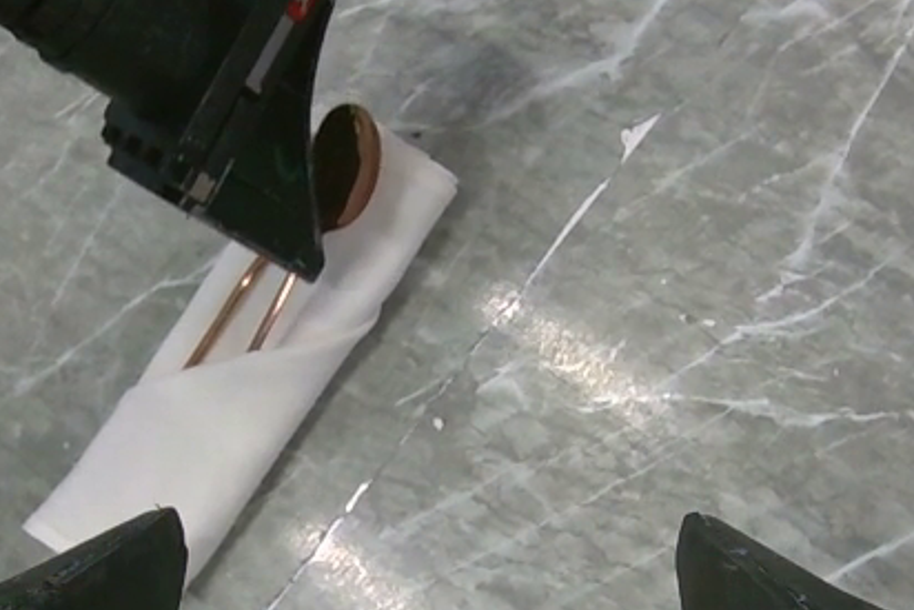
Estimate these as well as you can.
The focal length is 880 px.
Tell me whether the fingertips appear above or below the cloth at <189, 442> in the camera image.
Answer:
The fingertips appear below the cloth at <189, 442> in the camera image.
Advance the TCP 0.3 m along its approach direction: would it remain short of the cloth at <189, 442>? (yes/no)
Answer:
no
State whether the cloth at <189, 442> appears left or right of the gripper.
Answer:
From what I can see, left.
